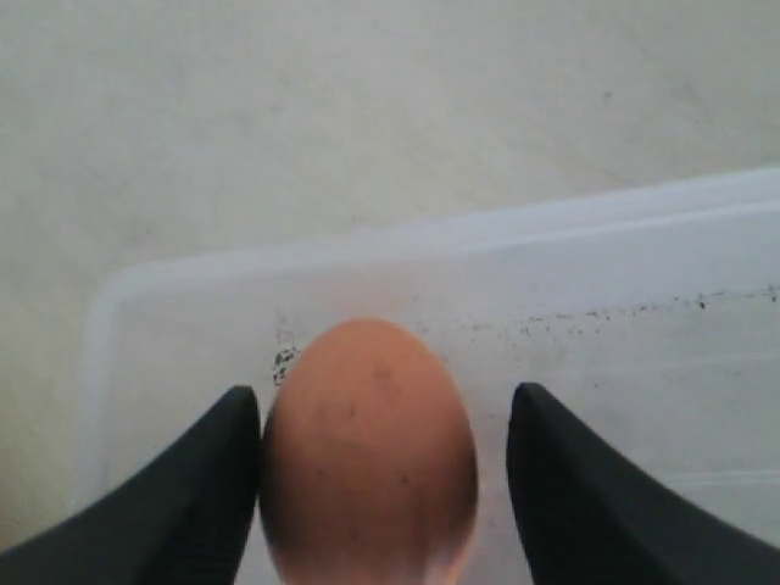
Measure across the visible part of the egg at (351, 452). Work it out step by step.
Real size ≈ 3.7 cm
Edge pixels: (263, 452), (474, 452)
Apparent size = 474 - 263 = 211 px
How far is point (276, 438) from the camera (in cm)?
10.5
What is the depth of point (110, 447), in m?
0.169
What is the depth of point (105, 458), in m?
0.168
